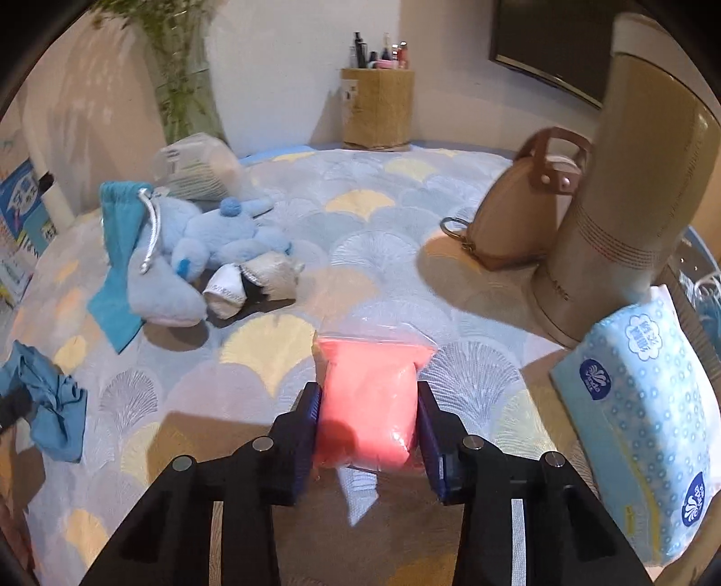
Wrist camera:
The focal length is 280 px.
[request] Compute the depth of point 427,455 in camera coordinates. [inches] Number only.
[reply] 3.3
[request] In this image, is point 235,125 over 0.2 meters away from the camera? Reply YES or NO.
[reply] YES
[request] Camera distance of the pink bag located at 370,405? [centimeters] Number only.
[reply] 9.9
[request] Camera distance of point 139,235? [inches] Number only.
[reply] 5.0
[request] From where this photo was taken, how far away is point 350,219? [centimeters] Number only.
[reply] 20.6
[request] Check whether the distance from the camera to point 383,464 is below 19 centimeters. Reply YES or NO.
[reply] YES
